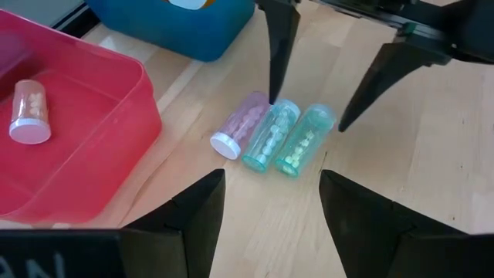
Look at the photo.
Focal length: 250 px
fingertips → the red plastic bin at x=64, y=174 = 12.4 centimeters.
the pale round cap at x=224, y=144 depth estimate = 20.1 centimeters.
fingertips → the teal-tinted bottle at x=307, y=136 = 10.9 centimeters.
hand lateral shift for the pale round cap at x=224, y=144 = Left 3.0 centimeters.
